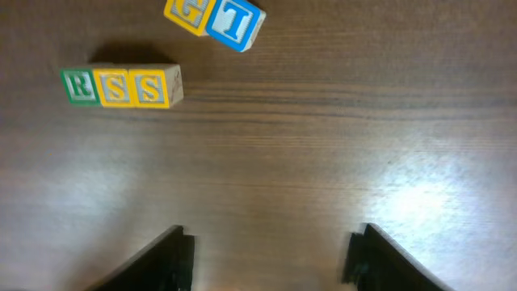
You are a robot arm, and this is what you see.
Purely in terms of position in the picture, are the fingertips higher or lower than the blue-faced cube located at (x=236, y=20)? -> lower
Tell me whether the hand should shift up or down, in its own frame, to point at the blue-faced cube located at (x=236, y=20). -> up
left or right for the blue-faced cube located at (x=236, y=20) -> left
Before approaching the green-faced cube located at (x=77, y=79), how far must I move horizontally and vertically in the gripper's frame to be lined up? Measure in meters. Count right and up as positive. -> (-0.147, 0.032)
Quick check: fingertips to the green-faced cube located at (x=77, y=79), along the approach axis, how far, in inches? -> 5.6
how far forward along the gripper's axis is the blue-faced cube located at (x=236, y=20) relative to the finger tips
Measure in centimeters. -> 12.3
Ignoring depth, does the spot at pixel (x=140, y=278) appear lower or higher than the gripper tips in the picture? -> lower
